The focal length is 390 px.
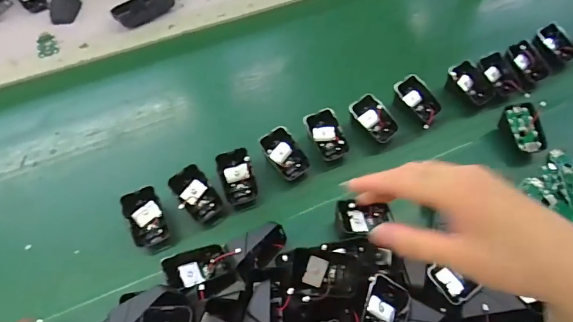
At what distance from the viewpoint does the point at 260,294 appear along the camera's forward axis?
14.93 inches

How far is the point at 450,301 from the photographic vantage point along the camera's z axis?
0.388 m

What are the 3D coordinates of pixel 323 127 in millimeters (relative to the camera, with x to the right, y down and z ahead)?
(53, -47, 541)

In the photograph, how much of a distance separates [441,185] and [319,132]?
302 mm

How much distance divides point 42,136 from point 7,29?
0.295m

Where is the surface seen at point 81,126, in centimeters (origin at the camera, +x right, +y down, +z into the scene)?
(-30.2, -5.1, 58.6)

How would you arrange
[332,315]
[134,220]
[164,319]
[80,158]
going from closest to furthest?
1. [164,319]
2. [332,315]
3. [134,220]
4. [80,158]

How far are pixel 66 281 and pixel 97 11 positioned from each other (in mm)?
513

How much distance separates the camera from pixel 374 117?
551 millimetres

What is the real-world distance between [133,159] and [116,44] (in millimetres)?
253

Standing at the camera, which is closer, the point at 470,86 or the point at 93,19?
the point at 470,86

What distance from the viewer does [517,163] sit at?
20.22 inches

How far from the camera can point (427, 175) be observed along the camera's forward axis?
0.817ft

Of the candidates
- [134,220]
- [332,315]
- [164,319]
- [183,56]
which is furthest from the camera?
[183,56]

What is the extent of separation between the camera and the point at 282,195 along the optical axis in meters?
0.519

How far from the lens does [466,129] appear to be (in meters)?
0.561

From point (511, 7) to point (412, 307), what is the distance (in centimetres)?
65.4

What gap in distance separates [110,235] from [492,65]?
23.39 inches

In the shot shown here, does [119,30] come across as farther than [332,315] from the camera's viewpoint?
Yes

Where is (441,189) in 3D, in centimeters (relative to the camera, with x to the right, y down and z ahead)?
(9.9, 1.8, 24.3)

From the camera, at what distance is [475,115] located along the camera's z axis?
1.880 ft

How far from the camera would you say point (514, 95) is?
1.838ft
